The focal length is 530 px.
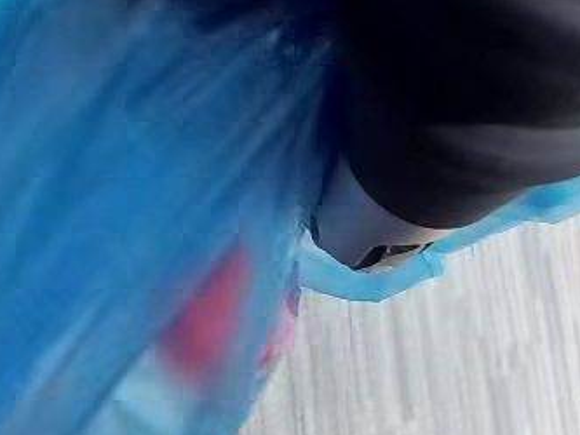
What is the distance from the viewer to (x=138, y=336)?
0.329 ft

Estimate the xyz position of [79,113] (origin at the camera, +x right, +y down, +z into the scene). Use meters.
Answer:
(-0.034, -0.017, 0.090)

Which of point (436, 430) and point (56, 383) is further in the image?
point (436, 430)

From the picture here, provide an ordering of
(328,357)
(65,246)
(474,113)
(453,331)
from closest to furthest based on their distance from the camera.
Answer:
(474,113)
(65,246)
(328,357)
(453,331)

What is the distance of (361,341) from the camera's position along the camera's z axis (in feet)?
3.019

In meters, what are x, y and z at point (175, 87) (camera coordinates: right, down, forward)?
(-0.020, -0.023, 0.093)

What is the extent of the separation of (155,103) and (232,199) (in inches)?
0.83

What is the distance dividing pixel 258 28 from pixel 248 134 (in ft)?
0.062

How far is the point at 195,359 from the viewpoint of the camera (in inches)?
4.16

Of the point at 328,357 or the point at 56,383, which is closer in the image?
the point at 56,383

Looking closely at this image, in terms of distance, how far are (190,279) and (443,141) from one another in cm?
5.3

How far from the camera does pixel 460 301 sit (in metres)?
1.097

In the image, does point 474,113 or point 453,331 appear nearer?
point 474,113

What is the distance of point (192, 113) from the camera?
0.309 ft

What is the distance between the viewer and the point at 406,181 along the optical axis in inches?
3.18

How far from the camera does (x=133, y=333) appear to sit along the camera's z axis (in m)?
0.100

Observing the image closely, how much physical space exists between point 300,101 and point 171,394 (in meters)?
0.061

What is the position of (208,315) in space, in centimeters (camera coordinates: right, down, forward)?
(-1.5, 1.8, 10.2)

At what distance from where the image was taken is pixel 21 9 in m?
0.085

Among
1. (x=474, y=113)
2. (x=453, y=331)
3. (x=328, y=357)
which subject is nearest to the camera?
(x=474, y=113)

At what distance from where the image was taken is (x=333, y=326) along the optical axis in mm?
889

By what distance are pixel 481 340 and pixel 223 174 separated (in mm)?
1150
